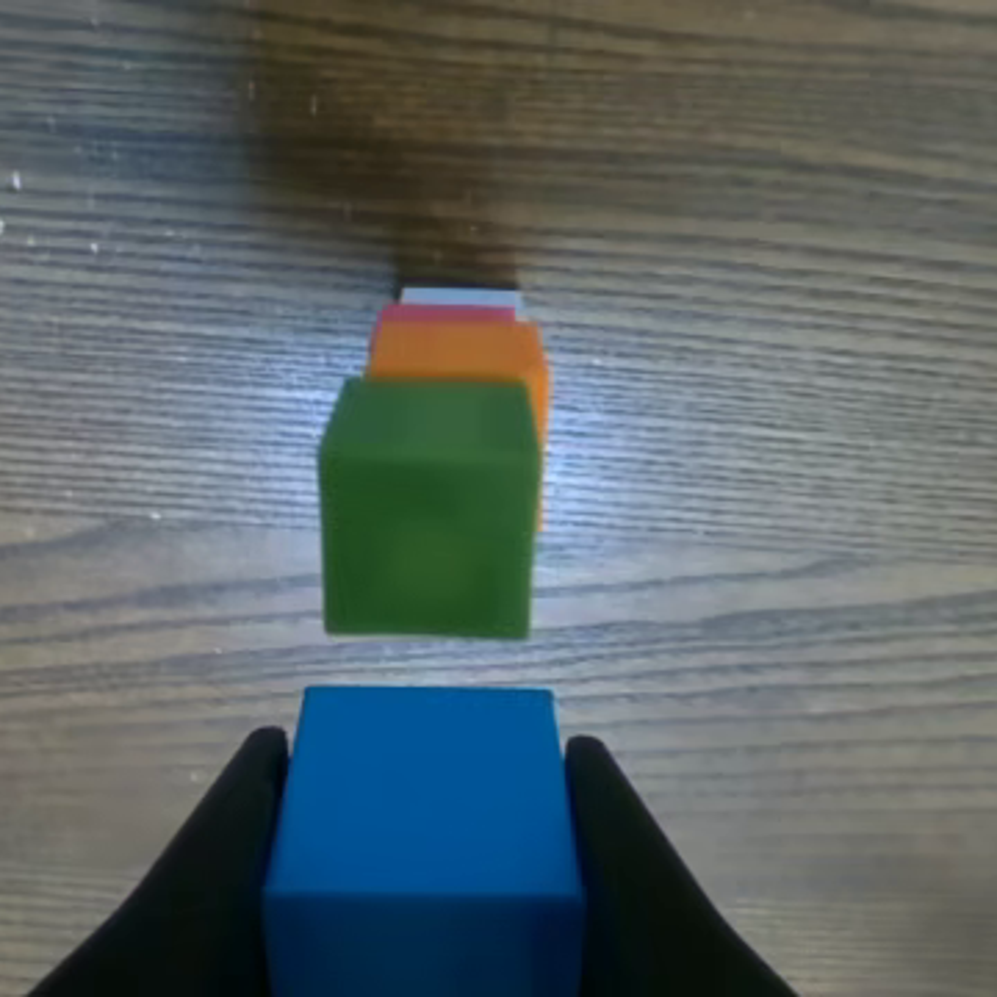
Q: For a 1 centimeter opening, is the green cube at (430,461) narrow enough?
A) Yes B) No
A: B
